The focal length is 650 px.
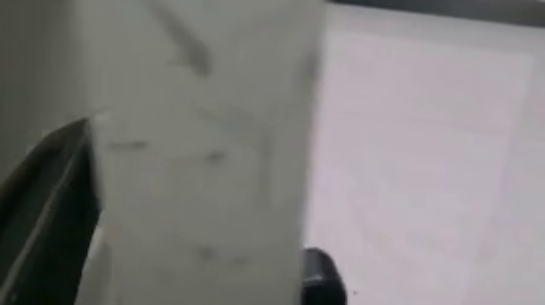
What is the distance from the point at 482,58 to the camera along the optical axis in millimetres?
1649

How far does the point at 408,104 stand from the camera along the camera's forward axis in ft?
4.58

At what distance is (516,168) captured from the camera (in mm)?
1244

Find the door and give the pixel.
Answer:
[202,50]

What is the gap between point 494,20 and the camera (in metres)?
1.87

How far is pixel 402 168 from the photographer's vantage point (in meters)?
1.21

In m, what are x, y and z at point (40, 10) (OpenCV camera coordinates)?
(-0.147, -0.090, 0.430)

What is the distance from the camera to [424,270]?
0.98 meters

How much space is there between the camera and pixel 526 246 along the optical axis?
1060 millimetres

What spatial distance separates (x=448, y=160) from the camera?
124.9cm

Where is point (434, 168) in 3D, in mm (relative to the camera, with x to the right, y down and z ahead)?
(306, 31, 1218)
